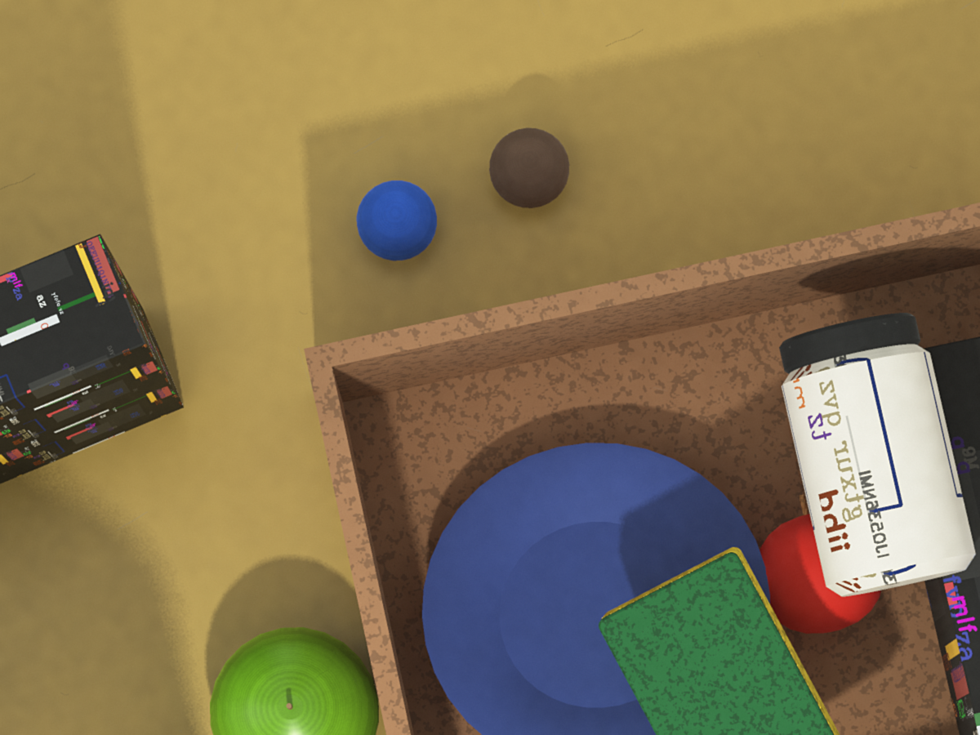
> does the camera sit more than 4m from the plate seen at 560,580
No
> Find the distance between the point at 493,478 and the camera.
Roughly 1.84m
> How far is the ball seen at 396,220 from where the picture was taken?
Roughly 1.85m
